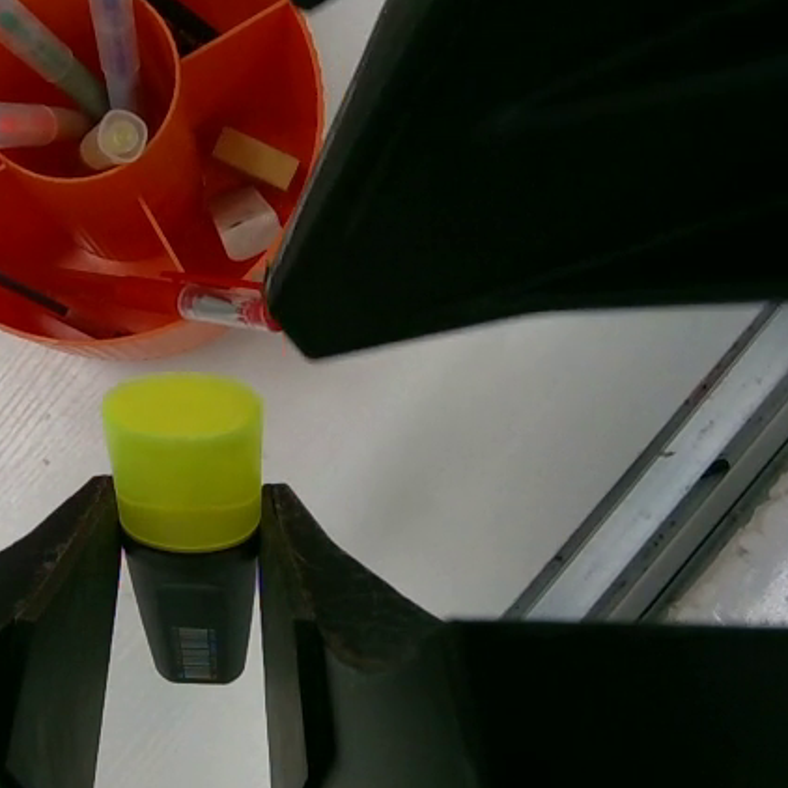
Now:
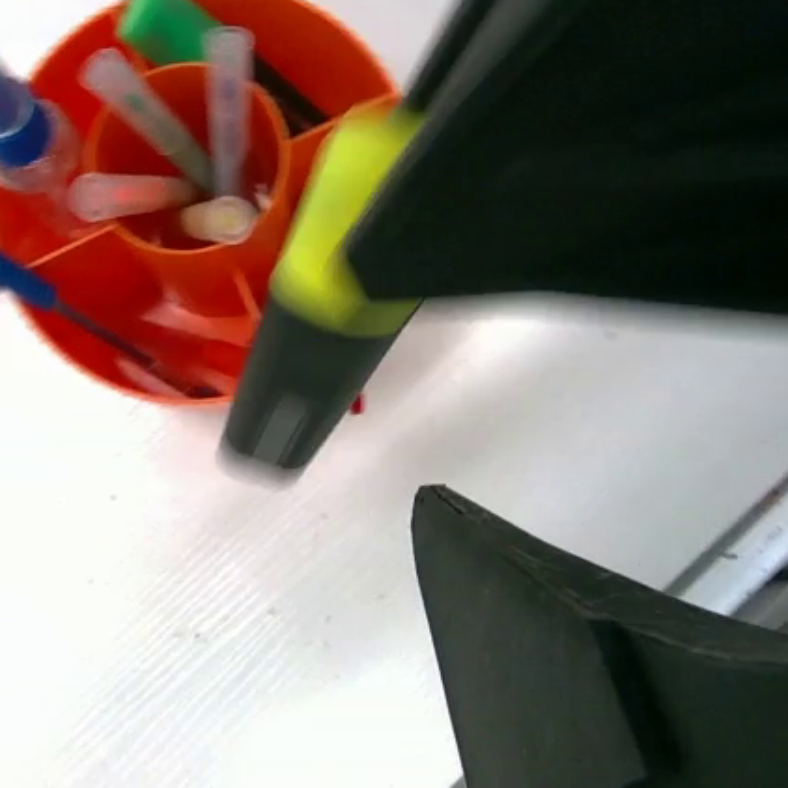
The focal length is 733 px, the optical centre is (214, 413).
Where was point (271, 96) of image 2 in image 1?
[158, 13]
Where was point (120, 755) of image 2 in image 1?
hidden
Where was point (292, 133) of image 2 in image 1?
[184, 50]
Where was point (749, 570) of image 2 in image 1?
[685, 465]
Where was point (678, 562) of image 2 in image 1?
[620, 467]
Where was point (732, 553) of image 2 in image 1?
[669, 451]
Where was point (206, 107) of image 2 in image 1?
[91, 27]
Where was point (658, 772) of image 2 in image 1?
on the gripper
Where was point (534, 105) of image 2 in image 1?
moved
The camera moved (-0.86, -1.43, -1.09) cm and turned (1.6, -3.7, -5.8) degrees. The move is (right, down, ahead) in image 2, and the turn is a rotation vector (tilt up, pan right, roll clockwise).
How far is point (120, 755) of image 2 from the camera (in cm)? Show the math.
In image 1: hidden, so can't triangulate
Depth by eye ≈ 32.8 cm
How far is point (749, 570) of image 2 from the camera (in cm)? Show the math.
In image 1: (685, 465)
Lens distortion: too large to triangulate
Depth by eye ≈ 30.9 cm
